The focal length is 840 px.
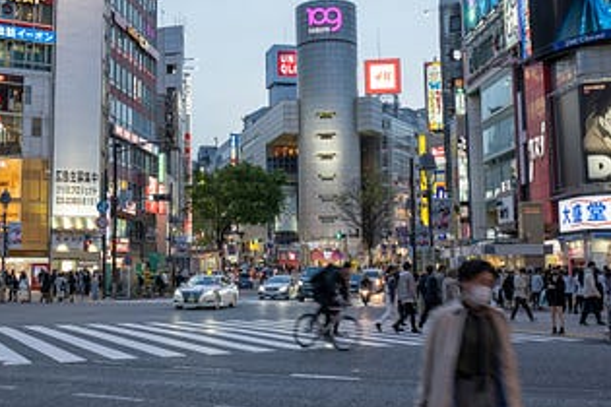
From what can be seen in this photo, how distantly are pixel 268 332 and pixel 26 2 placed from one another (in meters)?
48.8

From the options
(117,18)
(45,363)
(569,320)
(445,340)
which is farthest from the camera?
(117,18)

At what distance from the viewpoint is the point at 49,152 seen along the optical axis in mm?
63023

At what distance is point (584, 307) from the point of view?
86.8 feet

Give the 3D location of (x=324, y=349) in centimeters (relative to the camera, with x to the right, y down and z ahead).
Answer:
(37, 296, 1737)

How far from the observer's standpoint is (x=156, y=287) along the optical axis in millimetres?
56131

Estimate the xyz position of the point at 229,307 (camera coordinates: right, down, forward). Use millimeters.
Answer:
(-3327, 4518, 36898)

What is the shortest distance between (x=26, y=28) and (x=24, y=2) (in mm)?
2042

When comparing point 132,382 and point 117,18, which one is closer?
point 132,382

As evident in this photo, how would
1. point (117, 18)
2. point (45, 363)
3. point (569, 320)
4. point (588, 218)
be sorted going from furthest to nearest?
point (117, 18), point (588, 218), point (569, 320), point (45, 363)

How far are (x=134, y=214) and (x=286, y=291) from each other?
3245 cm

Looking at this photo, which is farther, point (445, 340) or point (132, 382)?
point (132, 382)

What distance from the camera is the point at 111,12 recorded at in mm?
69428

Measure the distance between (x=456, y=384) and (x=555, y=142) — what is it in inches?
2335

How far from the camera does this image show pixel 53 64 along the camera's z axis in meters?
63.4

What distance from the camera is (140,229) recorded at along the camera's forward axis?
7789 centimetres

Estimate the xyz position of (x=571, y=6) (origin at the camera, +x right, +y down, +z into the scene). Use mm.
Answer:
(17498, -13094, 57551)

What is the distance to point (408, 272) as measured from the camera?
22.4 m

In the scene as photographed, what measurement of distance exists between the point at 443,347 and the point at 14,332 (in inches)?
706

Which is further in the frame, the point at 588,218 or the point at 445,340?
the point at 588,218

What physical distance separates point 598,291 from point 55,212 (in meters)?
46.4

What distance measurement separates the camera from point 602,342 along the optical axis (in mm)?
20512

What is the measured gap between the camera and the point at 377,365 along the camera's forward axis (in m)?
14.7
